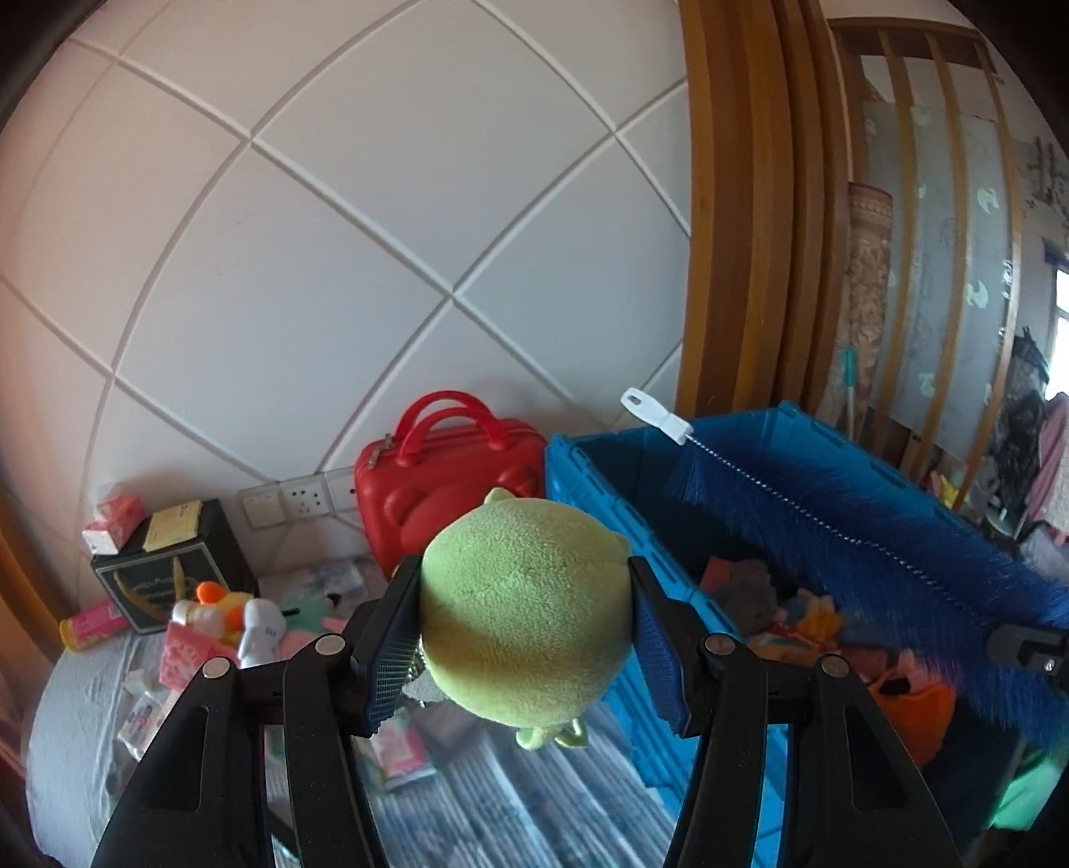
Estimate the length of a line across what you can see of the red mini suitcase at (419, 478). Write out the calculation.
True span ≈ 29.0 cm
Opposite edges: (358, 511), (527, 423)
Span in pixels = √((527 - 358)² + (511 - 423)²) = 191 px
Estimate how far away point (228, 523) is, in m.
0.59
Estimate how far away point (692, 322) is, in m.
0.71
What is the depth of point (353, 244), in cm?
50.6
